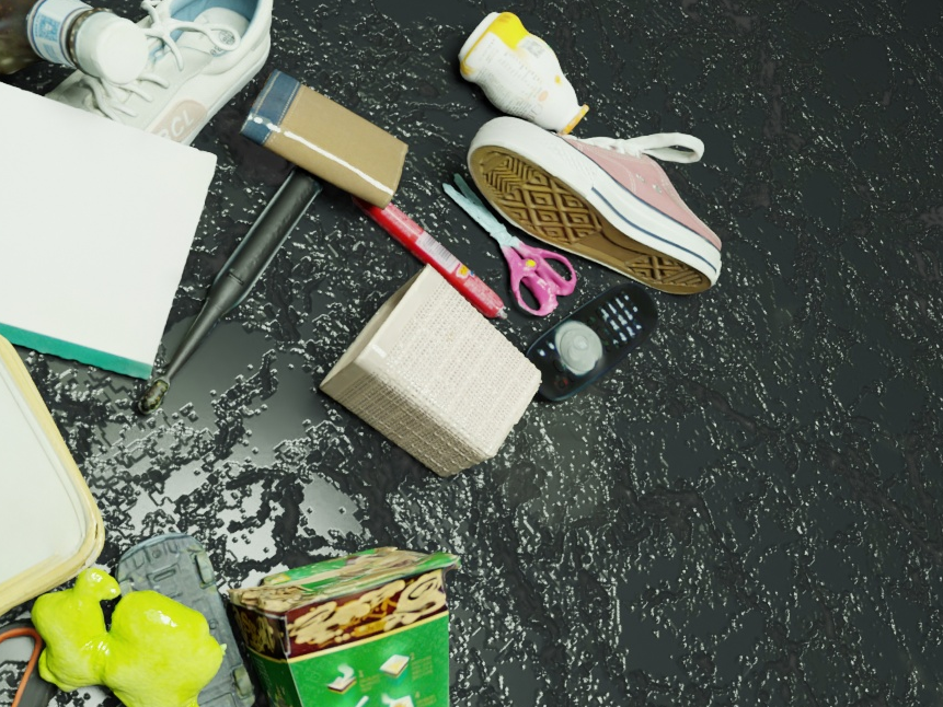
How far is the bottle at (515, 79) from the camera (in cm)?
80.4
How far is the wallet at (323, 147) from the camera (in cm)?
72.1
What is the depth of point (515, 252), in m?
0.777
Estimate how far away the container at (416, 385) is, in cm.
67.8
